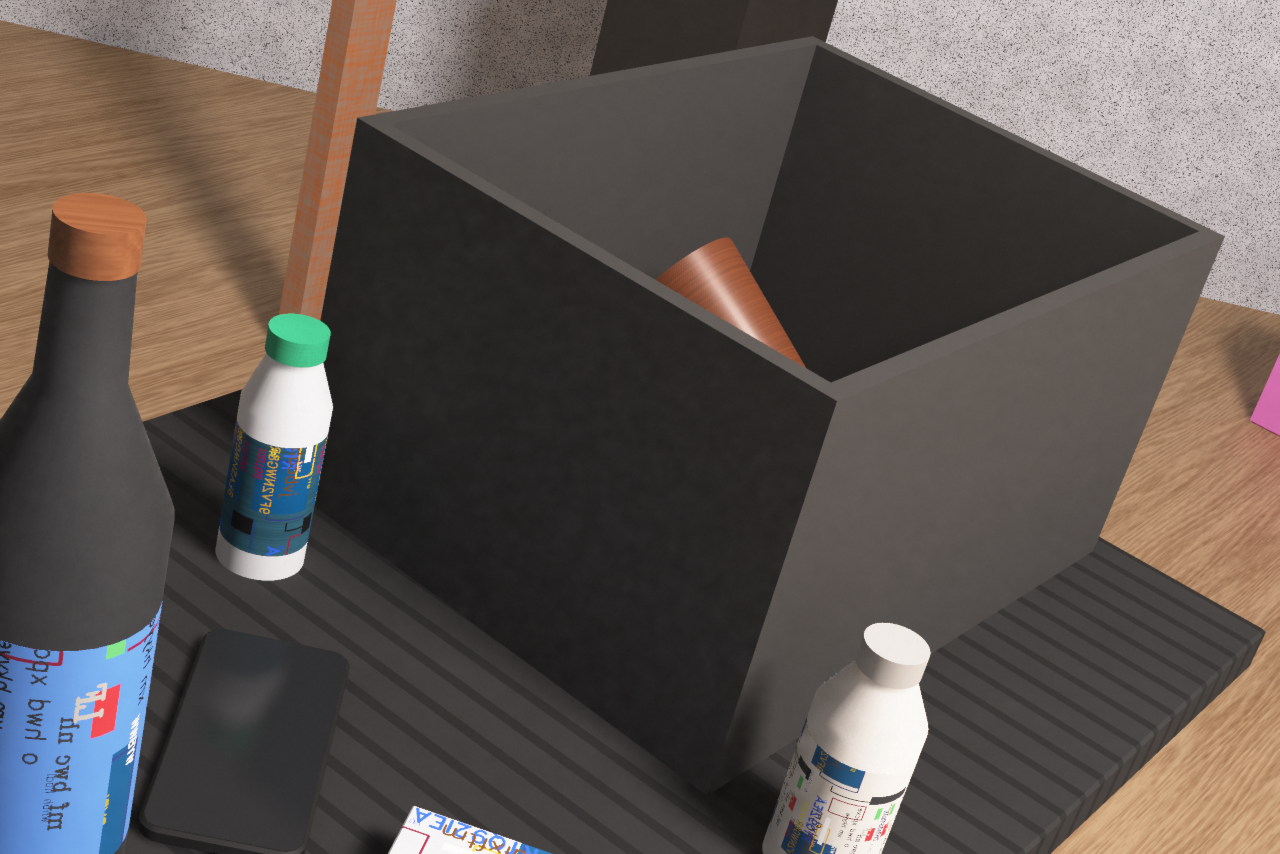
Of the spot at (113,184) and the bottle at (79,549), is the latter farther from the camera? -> no
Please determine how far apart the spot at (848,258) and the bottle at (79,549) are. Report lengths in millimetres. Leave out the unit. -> 713
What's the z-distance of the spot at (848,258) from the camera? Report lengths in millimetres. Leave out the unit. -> 1298
